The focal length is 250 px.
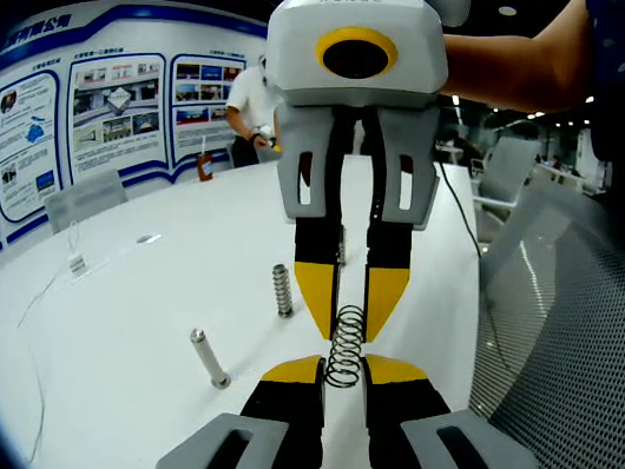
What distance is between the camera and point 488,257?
12.39 inches

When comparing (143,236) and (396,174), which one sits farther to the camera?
(143,236)

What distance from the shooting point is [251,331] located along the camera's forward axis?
0.231 m

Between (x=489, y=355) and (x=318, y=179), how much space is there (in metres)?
0.245

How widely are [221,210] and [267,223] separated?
17.8 cm

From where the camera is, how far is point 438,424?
4.5cm

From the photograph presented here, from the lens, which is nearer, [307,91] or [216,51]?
[307,91]

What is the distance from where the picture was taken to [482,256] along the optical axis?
0.334m

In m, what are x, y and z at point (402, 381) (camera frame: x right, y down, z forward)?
(0.032, 0.054, 0.075)

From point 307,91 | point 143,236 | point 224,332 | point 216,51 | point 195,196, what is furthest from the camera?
point 216,51

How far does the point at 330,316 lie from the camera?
125mm

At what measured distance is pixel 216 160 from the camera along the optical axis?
2.497 m

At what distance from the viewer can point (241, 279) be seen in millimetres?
318

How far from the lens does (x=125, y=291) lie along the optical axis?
28.6 cm

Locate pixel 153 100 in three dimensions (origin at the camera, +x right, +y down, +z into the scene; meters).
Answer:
(-1.449, -1.186, 1.669)

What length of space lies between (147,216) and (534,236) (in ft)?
2.825

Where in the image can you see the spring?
(347,345)

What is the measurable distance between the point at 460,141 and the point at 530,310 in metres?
4.391
